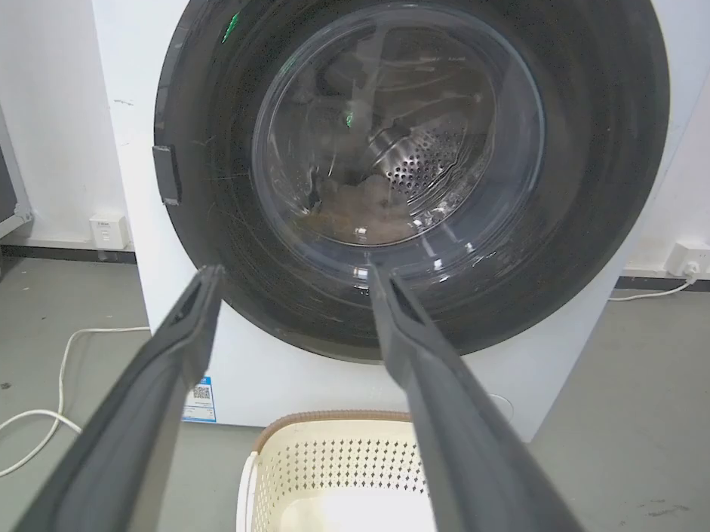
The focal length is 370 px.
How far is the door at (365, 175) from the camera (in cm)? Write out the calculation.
Actual span ≈ 49.0 cm
Edge pixels: (157, 175), (655, 175)
Span in the image = 655 − 157 = 498 px
Depth = focal length × actual span ÷ span in the image = 370 × 49.0 ÷ 498 = 36.4 cm
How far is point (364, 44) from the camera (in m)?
0.370
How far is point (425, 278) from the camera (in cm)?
47.1
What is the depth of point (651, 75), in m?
0.299
